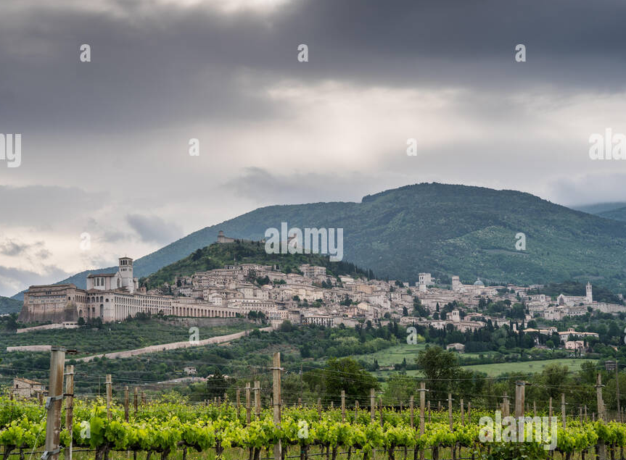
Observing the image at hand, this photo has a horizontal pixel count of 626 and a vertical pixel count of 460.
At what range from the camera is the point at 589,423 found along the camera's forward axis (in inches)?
808

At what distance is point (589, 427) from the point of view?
18428 millimetres

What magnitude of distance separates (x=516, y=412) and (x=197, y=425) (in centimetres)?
575

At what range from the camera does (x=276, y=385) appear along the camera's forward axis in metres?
13.3

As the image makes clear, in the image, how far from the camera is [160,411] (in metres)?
24.3

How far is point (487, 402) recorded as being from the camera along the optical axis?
52.6 metres

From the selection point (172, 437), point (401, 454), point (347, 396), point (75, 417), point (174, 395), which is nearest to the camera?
point (172, 437)

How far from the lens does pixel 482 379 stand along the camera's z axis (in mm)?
67214

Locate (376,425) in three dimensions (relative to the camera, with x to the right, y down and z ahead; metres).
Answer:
(1.51, 4.62, 16.30)

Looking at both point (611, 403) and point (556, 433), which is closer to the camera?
point (556, 433)

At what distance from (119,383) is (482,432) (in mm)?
58193

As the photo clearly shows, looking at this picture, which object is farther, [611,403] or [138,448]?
[611,403]

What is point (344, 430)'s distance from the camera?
15.1 meters

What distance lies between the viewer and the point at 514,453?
11839mm

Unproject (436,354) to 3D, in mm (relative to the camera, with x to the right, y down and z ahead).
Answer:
(12096, 12269, 68371)

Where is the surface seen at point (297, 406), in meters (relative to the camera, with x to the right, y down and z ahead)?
(-0.94, 10.43, 40.89)

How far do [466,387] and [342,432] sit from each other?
1988 inches

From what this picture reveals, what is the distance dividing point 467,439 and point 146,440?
1095 centimetres

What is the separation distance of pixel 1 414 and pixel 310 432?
911 cm

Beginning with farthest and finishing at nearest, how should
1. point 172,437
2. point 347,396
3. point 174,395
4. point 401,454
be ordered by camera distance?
1. point 347,396
2. point 174,395
3. point 401,454
4. point 172,437

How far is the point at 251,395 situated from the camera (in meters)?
50.8

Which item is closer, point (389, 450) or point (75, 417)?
point (389, 450)

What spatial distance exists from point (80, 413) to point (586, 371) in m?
62.6
